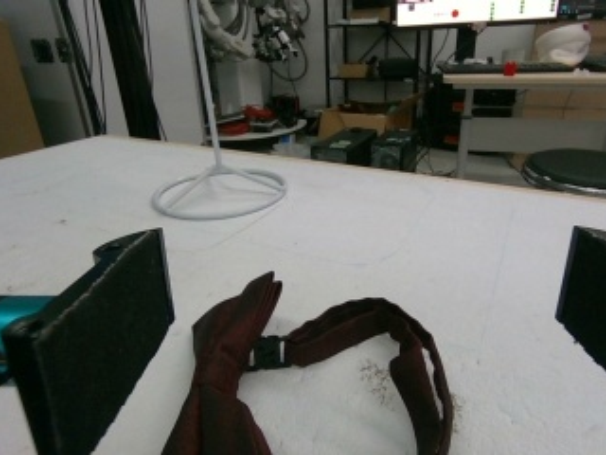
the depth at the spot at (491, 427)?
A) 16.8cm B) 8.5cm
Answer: A
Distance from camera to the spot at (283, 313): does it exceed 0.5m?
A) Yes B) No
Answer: B
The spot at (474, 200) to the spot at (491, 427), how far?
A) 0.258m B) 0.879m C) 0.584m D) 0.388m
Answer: A
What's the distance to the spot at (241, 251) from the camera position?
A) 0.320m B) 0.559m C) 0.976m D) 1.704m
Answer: A
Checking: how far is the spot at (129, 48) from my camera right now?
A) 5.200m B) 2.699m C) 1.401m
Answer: C
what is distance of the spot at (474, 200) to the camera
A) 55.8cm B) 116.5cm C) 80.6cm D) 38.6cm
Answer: D
